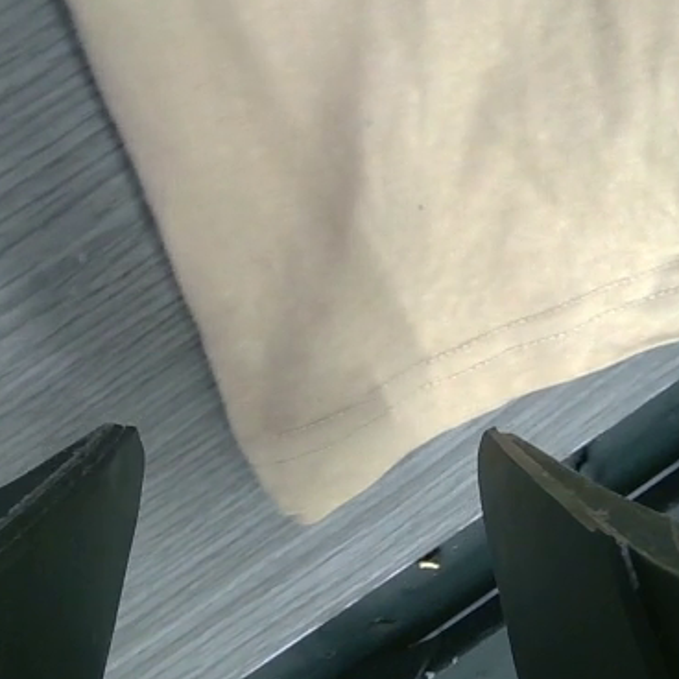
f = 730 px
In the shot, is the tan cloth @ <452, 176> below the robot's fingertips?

No.

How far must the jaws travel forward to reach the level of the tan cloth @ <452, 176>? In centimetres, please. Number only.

5.6

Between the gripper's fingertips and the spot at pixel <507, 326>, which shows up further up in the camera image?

The spot at pixel <507, 326>.

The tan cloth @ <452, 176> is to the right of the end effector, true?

Yes.

